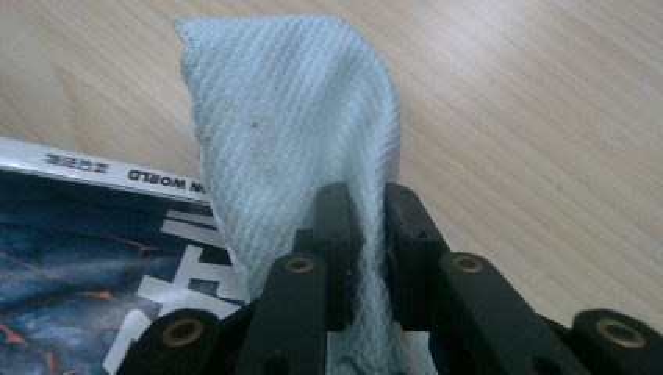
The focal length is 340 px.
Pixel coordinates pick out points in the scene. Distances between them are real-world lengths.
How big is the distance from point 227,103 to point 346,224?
0.043 metres

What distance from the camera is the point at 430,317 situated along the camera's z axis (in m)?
0.074

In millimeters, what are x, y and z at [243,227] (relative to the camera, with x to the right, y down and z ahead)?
(-22, 10, 87)

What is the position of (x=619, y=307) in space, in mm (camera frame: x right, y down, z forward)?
(127, 53, 148)

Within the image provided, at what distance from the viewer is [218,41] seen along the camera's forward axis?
0.285 feet

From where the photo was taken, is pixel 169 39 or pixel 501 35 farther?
pixel 501 35

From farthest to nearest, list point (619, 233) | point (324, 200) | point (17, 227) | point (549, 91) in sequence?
point (549, 91)
point (619, 233)
point (17, 227)
point (324, 200)

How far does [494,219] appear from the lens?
6.03 inches

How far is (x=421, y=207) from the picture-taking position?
0.086 meters

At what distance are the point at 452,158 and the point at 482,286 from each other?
0.108 metres

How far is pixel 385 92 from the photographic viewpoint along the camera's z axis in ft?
0.327

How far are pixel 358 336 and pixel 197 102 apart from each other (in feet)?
0.225

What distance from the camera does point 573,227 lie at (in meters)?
0.158

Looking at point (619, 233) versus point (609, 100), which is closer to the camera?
point (619, 233)

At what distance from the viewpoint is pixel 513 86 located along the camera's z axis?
18.0cm

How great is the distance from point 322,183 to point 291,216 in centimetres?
1.4

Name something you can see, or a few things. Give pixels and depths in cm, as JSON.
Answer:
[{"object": "cloth", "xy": [290, 141], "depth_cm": 9.2}]

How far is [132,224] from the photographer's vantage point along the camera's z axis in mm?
122
